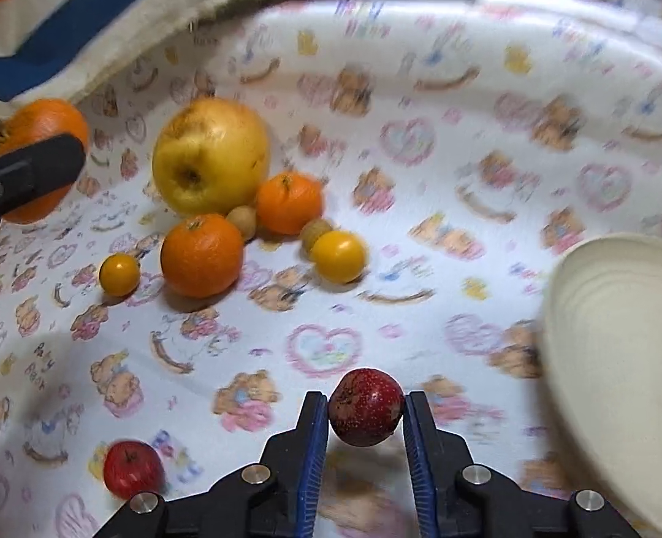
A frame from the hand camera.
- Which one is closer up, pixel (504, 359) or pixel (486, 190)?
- Pixel (504, 359).
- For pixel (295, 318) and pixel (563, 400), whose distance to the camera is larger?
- Pixel (295, 318).
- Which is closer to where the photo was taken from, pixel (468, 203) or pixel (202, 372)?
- Pixel (202, 372).
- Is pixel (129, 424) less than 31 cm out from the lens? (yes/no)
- Yes.
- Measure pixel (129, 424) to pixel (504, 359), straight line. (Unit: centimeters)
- 18.4 cm.
